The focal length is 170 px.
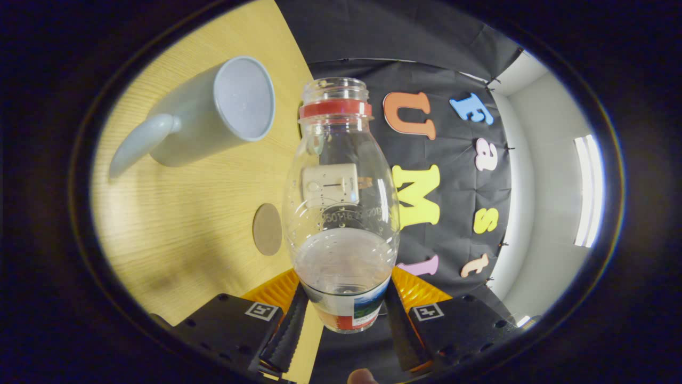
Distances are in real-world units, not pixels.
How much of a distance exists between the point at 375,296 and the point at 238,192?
0.903ft

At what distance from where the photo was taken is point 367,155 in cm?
7.8

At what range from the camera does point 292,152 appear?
0.491m

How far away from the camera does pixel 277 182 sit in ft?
1.314

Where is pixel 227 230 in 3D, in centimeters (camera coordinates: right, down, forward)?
(-18.4, 5.6, 22.2)

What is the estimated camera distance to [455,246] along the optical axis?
2.920 ft

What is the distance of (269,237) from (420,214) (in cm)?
74.0

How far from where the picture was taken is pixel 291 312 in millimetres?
74

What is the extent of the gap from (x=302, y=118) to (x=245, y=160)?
26.5cm

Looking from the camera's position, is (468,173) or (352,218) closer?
(352,218)

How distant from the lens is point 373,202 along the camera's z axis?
0.257ft

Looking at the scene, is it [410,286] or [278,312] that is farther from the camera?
[410,286]

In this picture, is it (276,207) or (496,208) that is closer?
(276,207)

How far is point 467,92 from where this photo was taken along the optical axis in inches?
31.02

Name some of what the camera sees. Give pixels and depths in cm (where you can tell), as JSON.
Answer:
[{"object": "round brown coaster", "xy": [267, 229], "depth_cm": 33.6}, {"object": "pale blue cup", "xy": [213, 114]}, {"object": "bright light strip", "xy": [589, 189]}, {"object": "clear plastic bottle", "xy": [341, 208]}, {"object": "wooden table", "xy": [176, 234]}]

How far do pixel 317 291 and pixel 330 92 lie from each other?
0.407ft

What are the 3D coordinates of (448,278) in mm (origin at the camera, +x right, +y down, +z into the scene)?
(678, 611, 903)

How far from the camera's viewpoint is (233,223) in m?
0.237
